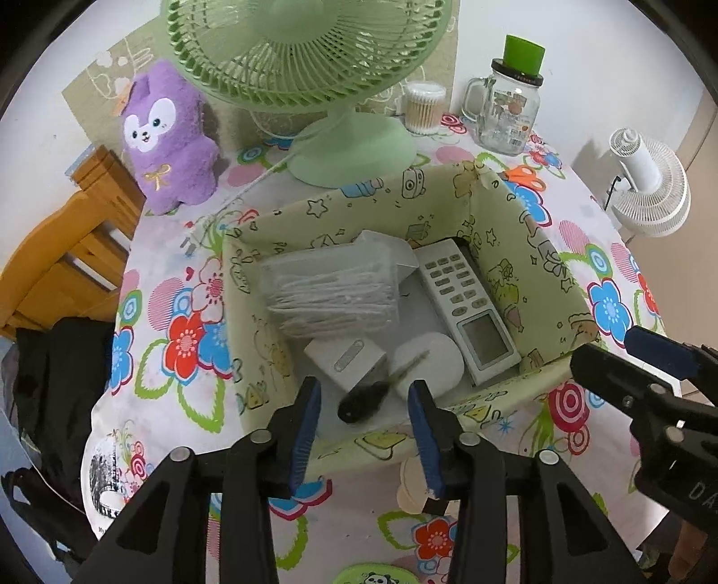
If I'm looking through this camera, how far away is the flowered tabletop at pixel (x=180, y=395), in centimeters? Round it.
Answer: 21 cm.
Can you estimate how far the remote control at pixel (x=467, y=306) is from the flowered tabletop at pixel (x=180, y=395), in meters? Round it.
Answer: 0.27 m.
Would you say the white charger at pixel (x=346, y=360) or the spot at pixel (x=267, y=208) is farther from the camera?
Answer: The spot at pixel (x=267, y=208).
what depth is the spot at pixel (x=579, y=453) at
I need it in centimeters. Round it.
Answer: 17 cm.
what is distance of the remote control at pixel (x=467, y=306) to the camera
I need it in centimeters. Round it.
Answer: 20 cm.
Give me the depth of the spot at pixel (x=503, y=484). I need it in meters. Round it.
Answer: 0.06 m.
